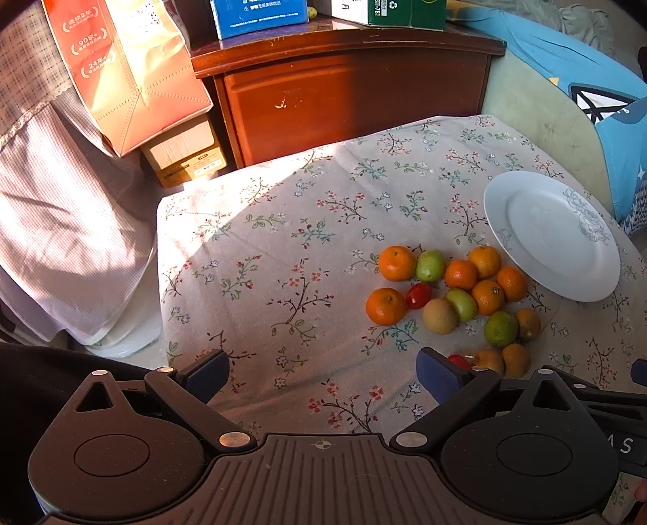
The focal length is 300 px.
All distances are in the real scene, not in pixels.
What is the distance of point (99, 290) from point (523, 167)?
28.55 inches

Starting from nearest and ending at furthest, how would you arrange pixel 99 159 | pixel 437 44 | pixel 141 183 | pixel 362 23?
pixel 362 23
pixel 437 44
pixel 99 159
pixel 141 183

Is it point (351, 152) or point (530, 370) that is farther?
point (351, 152)

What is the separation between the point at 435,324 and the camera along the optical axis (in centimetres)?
22.2

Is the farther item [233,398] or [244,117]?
[244,117]

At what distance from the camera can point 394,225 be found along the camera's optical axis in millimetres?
308

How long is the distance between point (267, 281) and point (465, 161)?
12.41 inches

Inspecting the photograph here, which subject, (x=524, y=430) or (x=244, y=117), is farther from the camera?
(x=244, y=117)

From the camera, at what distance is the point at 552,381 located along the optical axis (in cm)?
7.7

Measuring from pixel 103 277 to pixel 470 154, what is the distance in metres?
0.634

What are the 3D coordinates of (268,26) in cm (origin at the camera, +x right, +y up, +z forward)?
(-7.9, 35.7, 31.0)

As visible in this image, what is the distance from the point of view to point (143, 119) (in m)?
0.329

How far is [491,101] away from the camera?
1.409ft

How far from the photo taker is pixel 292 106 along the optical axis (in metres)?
0.349

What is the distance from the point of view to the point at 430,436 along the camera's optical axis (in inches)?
2.44

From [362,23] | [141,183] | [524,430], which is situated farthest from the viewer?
[141,183]

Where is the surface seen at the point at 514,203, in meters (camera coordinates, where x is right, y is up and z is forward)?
(0.233, 0.094, 0.310)

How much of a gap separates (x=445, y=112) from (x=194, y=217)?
0.436 meters

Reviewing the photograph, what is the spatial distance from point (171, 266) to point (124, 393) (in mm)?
237

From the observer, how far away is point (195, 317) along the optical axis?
0.822ft

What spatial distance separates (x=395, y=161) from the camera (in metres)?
0.374

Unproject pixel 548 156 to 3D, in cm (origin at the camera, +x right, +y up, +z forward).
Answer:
(36.4, 19.9, 35.9)

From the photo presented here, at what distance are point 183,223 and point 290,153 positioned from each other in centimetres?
18.3
